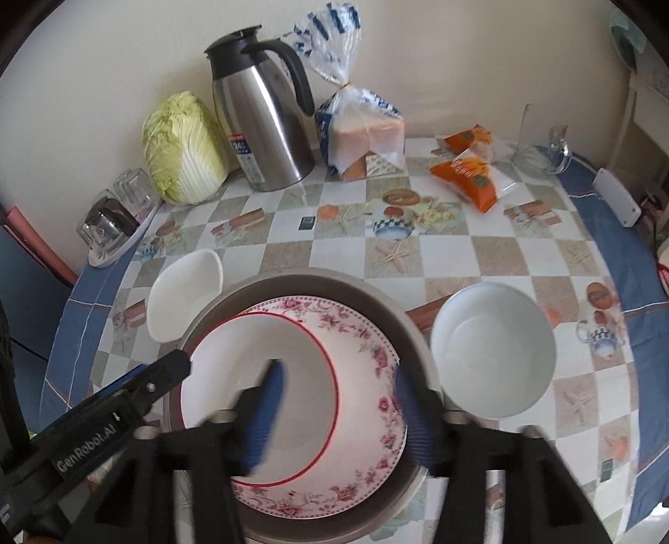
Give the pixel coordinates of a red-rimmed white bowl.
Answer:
(262, 345)

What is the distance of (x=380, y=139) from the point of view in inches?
13.12

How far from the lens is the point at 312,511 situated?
0.442ft

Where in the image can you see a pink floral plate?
(366, 345)

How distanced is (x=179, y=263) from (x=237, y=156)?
209 mm

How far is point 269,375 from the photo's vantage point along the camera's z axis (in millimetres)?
99

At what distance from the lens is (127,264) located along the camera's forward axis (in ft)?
1.38

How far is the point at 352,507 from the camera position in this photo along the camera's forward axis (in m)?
0.13

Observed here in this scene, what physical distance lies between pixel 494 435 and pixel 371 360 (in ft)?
0.47

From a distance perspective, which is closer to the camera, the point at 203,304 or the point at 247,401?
the point at 247,401

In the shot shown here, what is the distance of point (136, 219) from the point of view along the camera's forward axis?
1.587ft

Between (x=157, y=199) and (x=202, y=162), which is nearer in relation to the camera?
(x=202, y=162)

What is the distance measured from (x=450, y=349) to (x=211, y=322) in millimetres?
218

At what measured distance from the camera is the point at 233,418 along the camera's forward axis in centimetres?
7.2

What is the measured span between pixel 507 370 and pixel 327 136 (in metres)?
0.36

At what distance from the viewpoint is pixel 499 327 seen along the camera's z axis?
20.9cm

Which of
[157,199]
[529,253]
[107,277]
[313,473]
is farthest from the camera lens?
[157,199]

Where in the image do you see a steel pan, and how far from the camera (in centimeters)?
[314,280], 22.9 centimeters

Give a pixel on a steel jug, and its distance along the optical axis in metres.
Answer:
(262, 118), 0.338 metres

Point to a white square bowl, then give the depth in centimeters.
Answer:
[183,293], 31.3 centimeters

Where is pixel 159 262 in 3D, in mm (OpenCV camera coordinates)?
(-307, -24, 398)

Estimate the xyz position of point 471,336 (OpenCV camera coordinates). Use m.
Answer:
(0.124, 0.056, 0.215)

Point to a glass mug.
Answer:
(545, 149)
